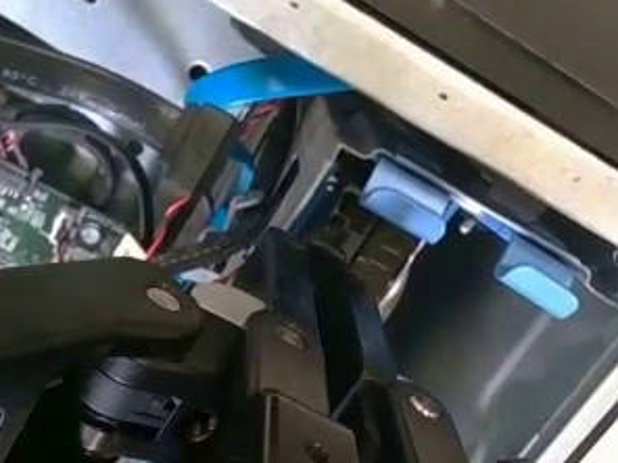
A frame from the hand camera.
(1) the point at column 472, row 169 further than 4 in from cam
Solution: yes
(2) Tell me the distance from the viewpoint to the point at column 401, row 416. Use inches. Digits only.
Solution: 4.7
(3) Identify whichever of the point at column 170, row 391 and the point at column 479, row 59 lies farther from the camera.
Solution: point at column 479, row 59
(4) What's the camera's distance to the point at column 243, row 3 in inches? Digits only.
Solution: 5.2
